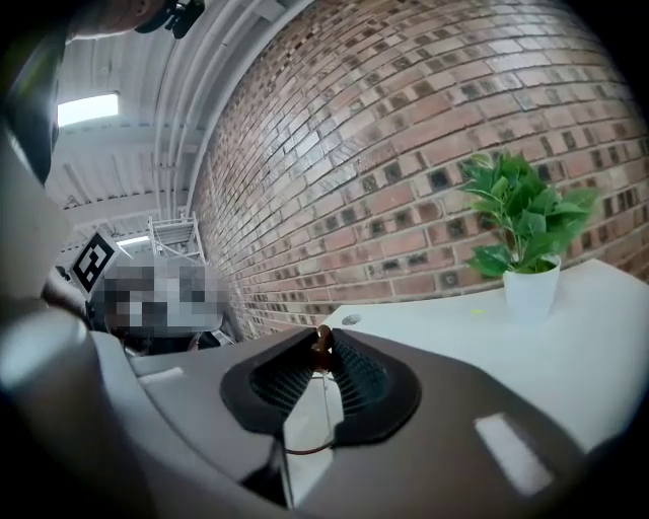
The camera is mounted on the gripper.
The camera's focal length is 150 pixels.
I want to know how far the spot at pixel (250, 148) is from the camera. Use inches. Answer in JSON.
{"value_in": 26.6}
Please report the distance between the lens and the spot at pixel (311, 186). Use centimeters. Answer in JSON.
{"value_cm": 50.4}
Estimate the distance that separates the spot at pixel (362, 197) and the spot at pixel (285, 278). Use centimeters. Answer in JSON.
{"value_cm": 49.9}
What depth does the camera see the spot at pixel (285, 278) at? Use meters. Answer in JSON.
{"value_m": 0.708}
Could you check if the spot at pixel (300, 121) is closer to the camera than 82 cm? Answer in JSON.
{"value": true}
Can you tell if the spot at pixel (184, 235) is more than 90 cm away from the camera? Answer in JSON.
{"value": true}
